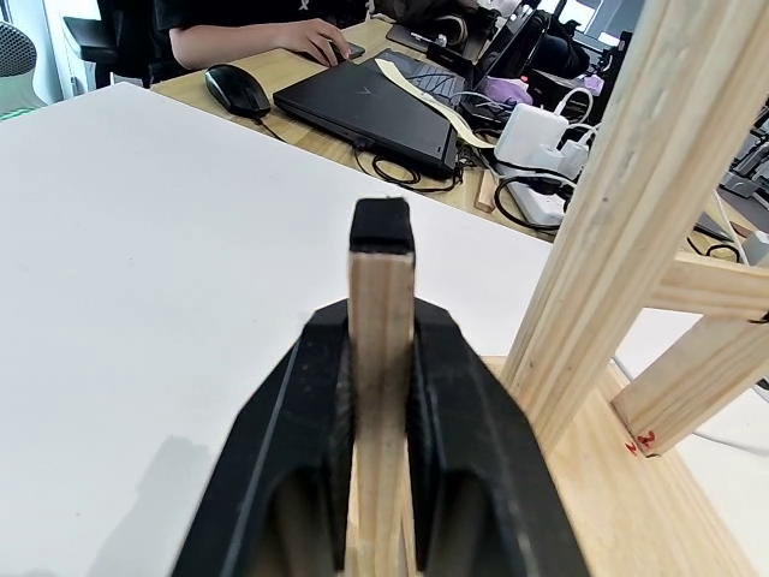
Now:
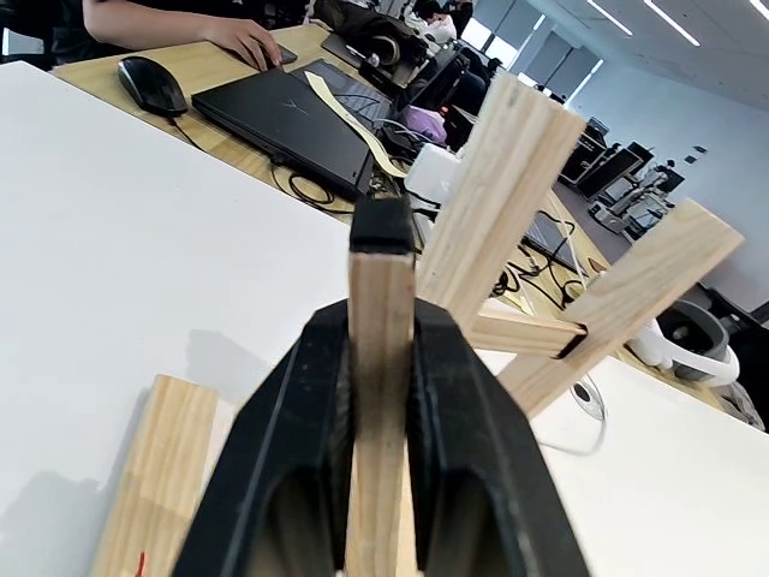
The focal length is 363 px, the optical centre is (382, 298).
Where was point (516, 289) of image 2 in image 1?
hidden
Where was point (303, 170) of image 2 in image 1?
[385, 152]
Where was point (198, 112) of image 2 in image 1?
[281, 110]
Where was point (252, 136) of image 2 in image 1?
[333, 125]
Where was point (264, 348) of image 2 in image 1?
hidden
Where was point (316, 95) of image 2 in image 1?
[389, 80]
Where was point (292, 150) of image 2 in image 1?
[373, 133]
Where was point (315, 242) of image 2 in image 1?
hidden
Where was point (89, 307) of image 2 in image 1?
[200, 297]
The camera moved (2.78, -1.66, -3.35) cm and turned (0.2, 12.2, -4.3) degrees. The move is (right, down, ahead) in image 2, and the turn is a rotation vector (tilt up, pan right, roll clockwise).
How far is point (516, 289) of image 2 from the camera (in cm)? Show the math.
Same point in image 1: hidden, so can't triangulate
Depth by eye ≈ 63.8 cm
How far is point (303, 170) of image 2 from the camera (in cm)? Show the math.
Same point in image 1: (385, 152)
Lens distortion: small
With the camera's turn undone = (385, 152) rotated by (-0.2, -12.2, 4.3) degrees = (318, 149)
Parallax in y = 149 - 170 = -21 px
Pixels from centre = 149 - 298 = -149 px
Depth = (focal length × move down - pixels from centre × move ahead) / parallax = (363 × (-1.66) - (-149) × (-3.35)) / (-21) = (-602.58 - 499.15) / (-21) = -1101.73 / (-21) = 52.5 cm
